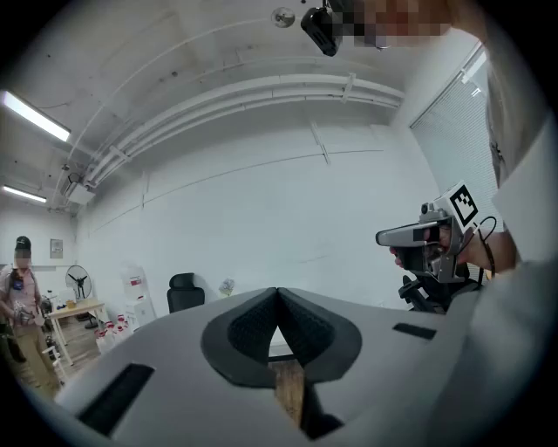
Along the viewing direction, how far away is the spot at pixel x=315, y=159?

Roughly 138.7 centimeters.

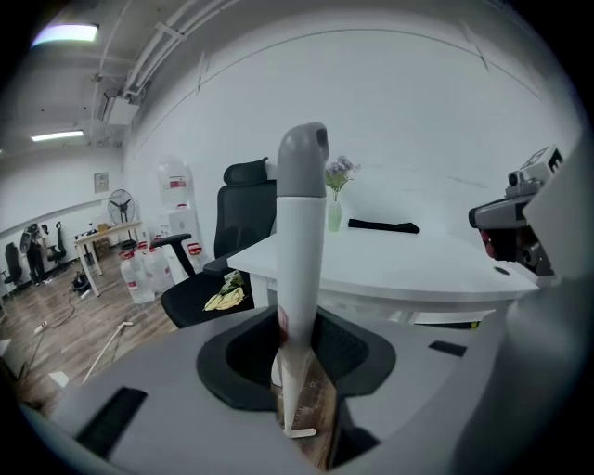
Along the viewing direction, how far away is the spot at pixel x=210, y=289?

Roughly 68.0 centimeters.

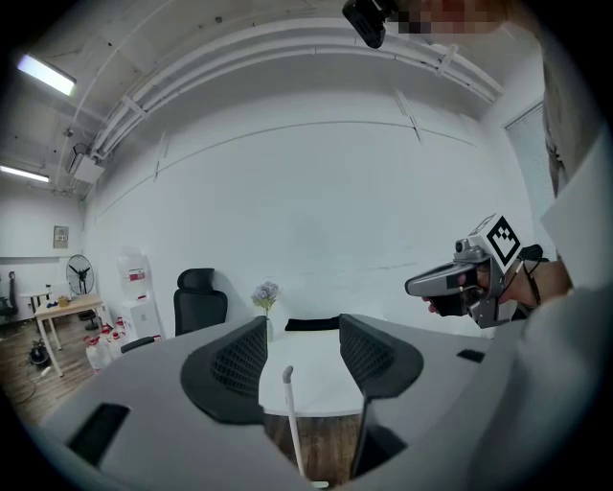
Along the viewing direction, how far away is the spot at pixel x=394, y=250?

Roughly 85.9 centimeters.

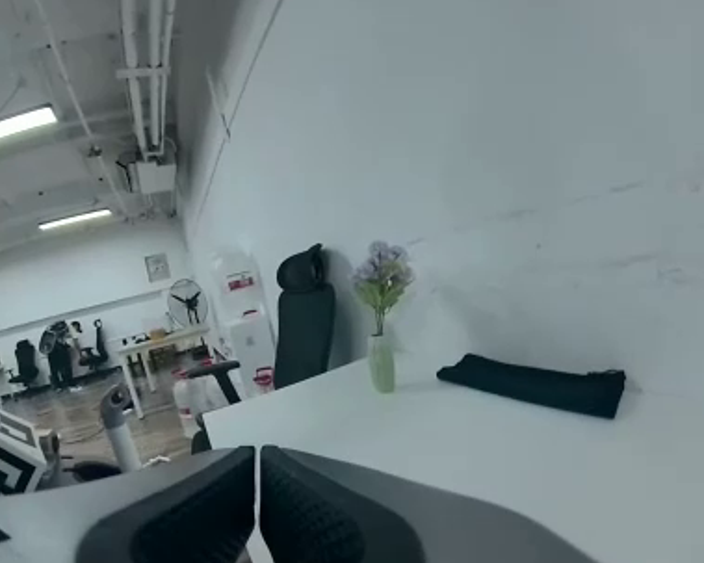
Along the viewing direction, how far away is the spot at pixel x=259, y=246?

Roughly 173.1 centimeters.

